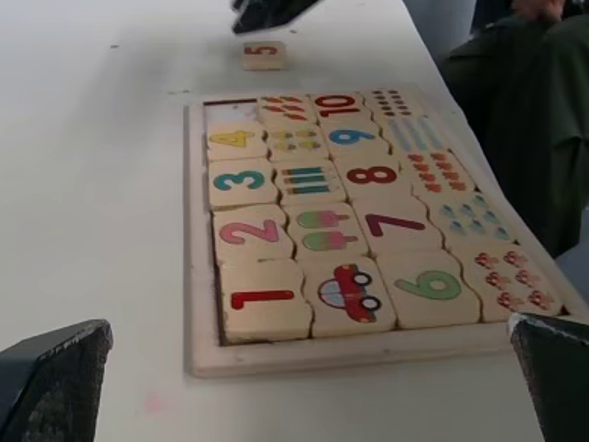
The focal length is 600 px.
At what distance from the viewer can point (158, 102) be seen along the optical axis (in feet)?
1.107

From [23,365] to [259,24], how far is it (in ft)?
1.142

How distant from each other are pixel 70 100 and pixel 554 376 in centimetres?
31.2

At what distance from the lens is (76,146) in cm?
29.3

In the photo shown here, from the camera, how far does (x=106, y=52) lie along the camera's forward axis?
0.401 meters

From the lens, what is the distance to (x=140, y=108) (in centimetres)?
33.1

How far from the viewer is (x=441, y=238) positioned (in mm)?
225

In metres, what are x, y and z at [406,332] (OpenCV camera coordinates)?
(0.035, 0.035, 0.188)

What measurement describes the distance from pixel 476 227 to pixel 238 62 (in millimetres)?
215

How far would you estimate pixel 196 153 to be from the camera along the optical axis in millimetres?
284

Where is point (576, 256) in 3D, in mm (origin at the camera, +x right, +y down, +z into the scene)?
(200, 26, 434)

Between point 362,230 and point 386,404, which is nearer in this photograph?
point 386,404

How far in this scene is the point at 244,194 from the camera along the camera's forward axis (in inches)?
9.83

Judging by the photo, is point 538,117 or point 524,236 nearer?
point 524,236

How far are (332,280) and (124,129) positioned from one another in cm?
16.0

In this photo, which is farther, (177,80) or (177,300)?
(177,80)

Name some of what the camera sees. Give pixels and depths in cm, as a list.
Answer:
- puzzle board [377,236]: 22.6 cm

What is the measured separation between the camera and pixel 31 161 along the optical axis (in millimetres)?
280
